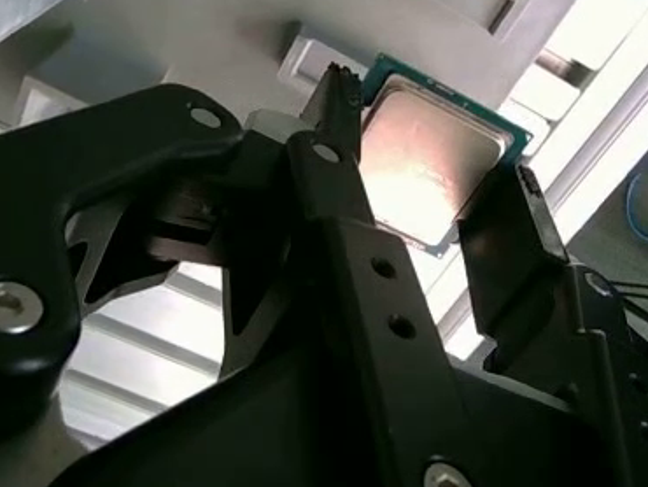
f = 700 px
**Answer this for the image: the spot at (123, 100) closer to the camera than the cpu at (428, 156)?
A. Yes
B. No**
A

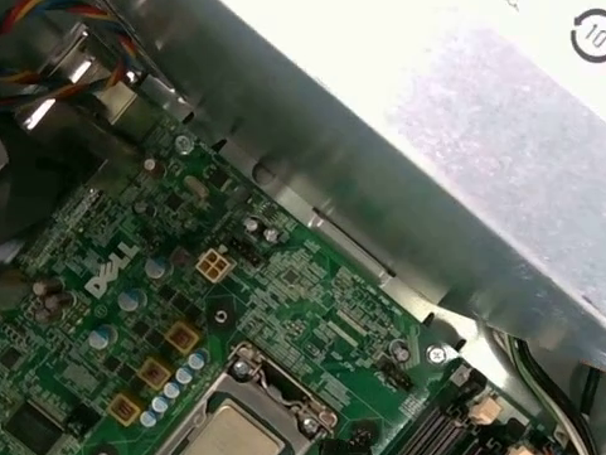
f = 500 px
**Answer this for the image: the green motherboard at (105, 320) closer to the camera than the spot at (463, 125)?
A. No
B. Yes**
A

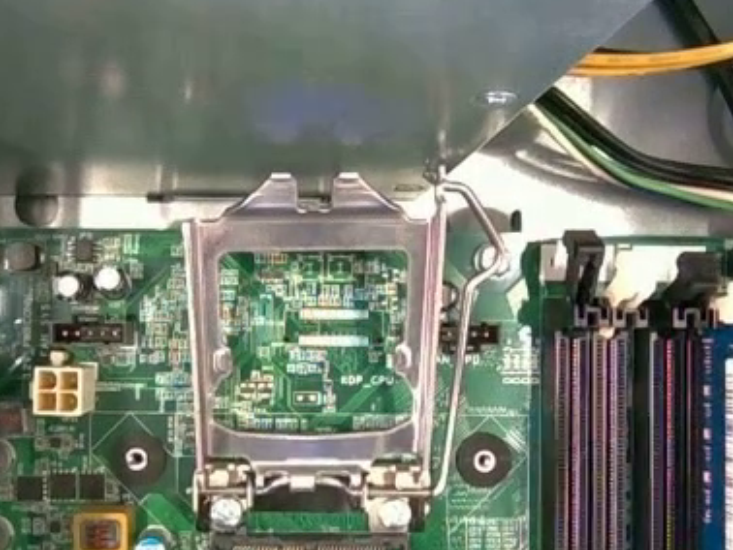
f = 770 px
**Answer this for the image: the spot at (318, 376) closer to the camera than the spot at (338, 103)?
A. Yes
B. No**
B

